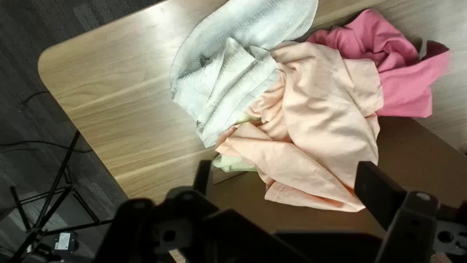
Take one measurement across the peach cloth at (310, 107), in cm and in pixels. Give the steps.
Actual size ≈ 26.1 cm
Opposite edges: (282, 203), (328, 47)
Size in pixels = √((328 - 282)² + (203 - 47)²) = 163 px
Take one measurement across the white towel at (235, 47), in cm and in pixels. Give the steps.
Actual size ≈ 15.2 cm
Opposite edges: (205, 18), (272, 84)
Size in pixels = √((272 - 205)² + (84 - 18)²) = 94 px
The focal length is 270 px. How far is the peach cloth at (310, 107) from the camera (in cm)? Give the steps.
Distance from the camera = focal length × actual size / size in pixels = 270 × 26.1 / 163 = 43.2 cm
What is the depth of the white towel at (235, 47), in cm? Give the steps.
Distance from the camera = focal length × actual size / size in pixels = 270 × 15.2 / 94 = 43.7 cm
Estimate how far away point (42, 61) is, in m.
0.459
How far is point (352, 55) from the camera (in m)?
0.443
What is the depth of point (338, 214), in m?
0.399
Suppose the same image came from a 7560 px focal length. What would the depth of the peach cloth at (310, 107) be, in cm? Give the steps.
Distance from the camera = focal length × actual size / size in pixels = 7560 × 26.1 / 163 = 1210.5 cm
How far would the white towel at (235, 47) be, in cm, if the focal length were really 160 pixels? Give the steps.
Distance from the camera = focal length × actual size / size in pixels = 160 × 15.2 / 94 = 25.9 cm
